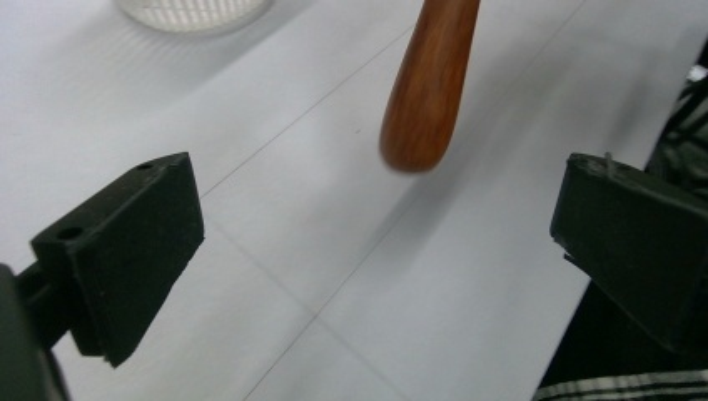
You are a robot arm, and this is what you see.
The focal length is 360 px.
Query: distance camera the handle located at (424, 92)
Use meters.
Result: The handle located at (424, 92) sits about 0.139 meters away.
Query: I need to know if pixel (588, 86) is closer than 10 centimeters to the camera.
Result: No
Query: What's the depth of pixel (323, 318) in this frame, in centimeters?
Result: The depth is 18.6 centimeters.
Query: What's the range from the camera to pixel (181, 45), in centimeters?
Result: That's 25.4 centimeters.
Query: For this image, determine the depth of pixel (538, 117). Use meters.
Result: About 0.265 meters.
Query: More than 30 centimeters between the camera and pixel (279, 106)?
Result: No
